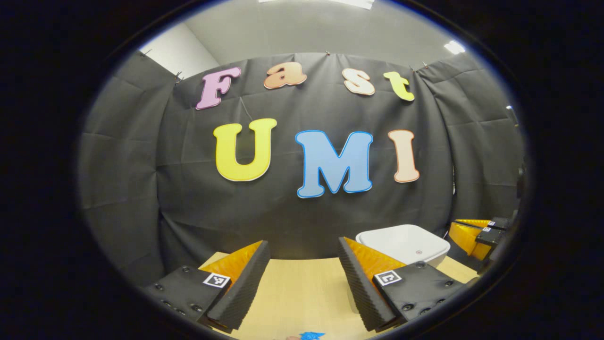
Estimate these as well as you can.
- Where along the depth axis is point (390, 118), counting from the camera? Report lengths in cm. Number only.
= 71.0
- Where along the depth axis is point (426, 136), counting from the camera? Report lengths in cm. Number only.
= 71.7
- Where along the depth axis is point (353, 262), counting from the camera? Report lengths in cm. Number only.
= 8.2
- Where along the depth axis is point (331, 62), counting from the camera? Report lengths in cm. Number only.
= 71.9
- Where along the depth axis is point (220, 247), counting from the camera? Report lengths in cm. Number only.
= 66.0
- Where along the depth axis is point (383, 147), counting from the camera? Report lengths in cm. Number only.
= 70.2
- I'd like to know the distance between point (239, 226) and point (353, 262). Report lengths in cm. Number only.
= 71.4
